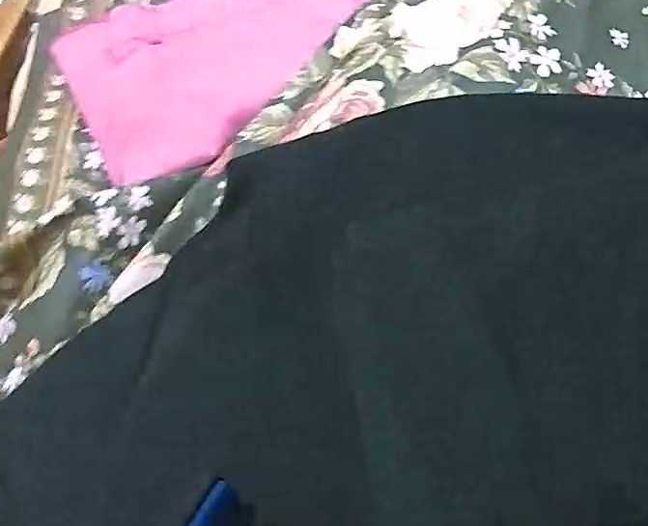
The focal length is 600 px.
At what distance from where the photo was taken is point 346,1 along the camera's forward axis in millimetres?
366

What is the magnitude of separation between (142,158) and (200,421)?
21.0 cm

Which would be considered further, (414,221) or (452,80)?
(452,80)

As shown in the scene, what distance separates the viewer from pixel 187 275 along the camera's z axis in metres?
0.20

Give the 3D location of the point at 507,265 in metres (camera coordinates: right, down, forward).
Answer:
(0.046, 0.000, 0.145)

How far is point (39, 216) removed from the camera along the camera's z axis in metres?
0.32

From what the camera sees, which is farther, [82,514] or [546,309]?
[82,514]

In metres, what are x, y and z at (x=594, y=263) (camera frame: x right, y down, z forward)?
(0.068, 0.000, 0.138)

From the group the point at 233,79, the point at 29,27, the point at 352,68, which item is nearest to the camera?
the point at 352,68

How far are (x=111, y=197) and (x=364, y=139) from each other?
0.533 ft

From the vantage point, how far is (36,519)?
6.71 inches

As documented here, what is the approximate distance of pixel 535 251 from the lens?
145mm

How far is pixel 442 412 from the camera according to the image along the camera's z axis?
129 mm

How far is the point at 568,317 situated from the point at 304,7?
1.025 ft

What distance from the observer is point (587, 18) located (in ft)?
0.76

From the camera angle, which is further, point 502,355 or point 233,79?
point 233,79

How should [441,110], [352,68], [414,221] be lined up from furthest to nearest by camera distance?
[352,68] → [441,110] → [414,221]

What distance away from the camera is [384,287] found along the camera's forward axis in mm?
152

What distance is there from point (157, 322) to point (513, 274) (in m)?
0.12

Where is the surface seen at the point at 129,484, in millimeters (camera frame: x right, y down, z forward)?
(-60, 62, 159)

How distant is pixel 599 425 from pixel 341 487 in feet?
0.20

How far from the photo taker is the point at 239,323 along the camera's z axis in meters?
0.17

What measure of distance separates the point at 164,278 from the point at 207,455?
8.5cm
